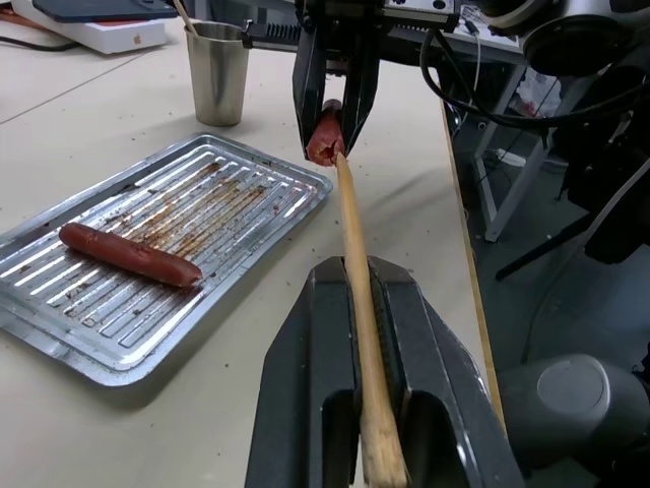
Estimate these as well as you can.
Q: Verify: width of the small plain dull-silver metal cup > 0.02 m?
A: Yep
Q: Verify: width of the sausage located at (114, 249) > 0.03 m?
A: Nope
Q: The small plain dull-silver metal cup, length end to end? (in metres) Use a full sentence.
A: Based on the photo, the length of the small plain dull-silver metal cup is estimated at 0.101 m.
Q: dist the small plain dull-silver metal cup located at (217, 53) to the sausage located at (114, 249)? (in metres) Use a full sentence.
A: distance from the small plain dull-silver metal cup located at (217, 53) to the sausage located at (114, 249) is roughly 0.232 m
Q: Which sits further from the lens, the sausage located at (114, 249) or the small plain dull-silver metal cup? Use a full sentence.
A: For the small plain dull-silver metal cup versus the sausage located at (114, 249), the deeper object is the small plain dull-silver metal cup.
